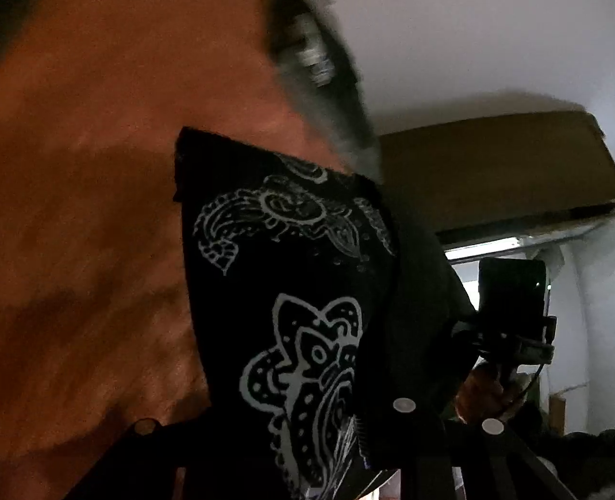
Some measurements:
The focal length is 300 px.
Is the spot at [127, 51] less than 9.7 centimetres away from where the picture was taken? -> nope
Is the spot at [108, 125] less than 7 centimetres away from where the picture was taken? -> nope
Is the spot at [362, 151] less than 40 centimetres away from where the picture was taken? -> nope
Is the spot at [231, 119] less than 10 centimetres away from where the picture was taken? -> nope
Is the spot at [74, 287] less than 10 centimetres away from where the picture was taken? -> nope
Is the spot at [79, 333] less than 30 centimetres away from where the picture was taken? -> yep
